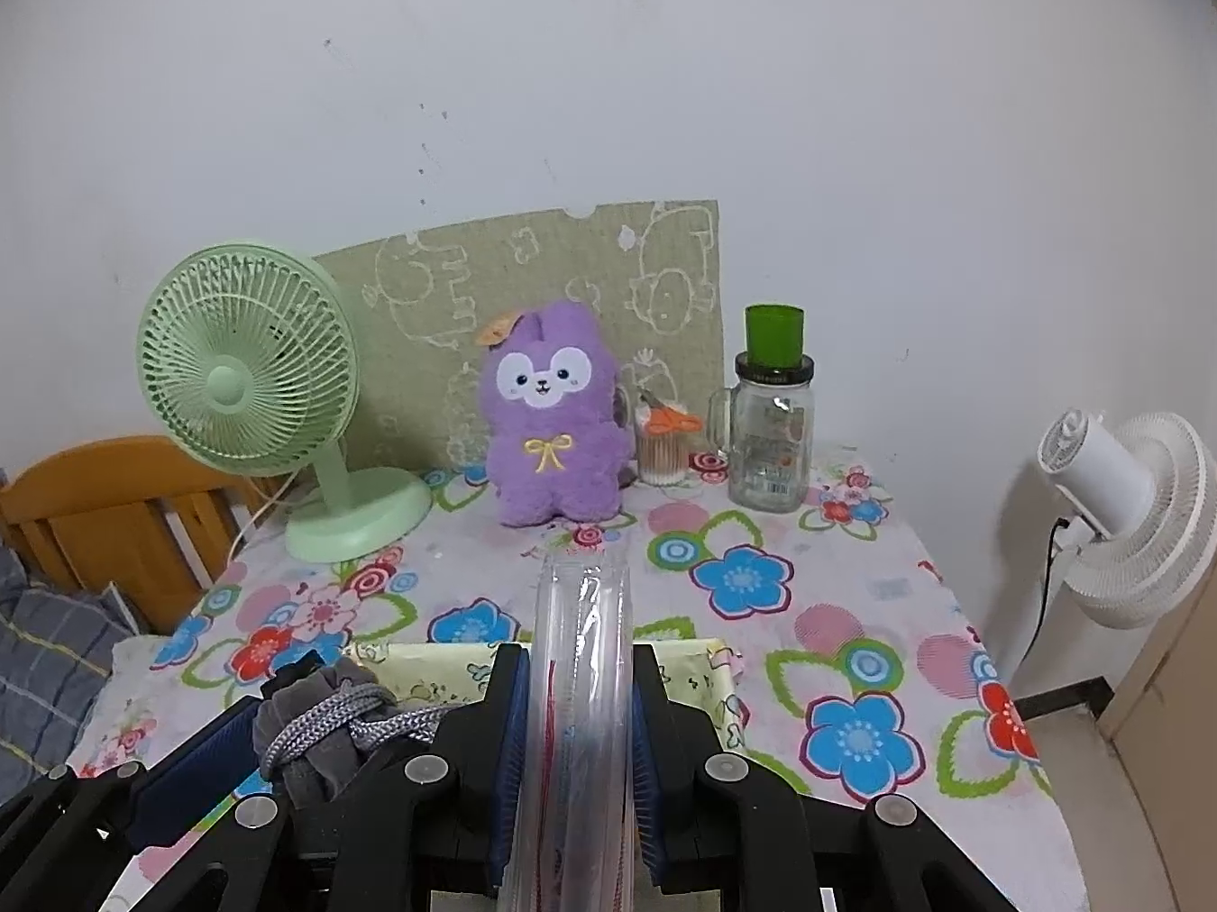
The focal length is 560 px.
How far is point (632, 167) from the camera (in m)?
0.469
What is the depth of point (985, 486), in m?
0.614
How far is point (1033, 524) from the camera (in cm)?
63.4
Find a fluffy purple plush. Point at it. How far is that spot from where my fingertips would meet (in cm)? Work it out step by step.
Where the fingertips would meet: pixel (577, 675), depth ≈ 12.9 cm
Fluffy purple plush: pixel (559, 452), depth ≈ 50.0 cm
Ahead = object depth - fingertip depth = 50.0 - 12.9 = 37.1 cm
Right of the fingertips ≈ -1.3 cm
Down from the fingertips ≈ -10.0 cm
Straight-line distance = sqrt(ahead^2 + right^2 + down^2) = sqrt(37.1^2 + (-1.3)^2 + (-10.0)^2) = 38.4 cm
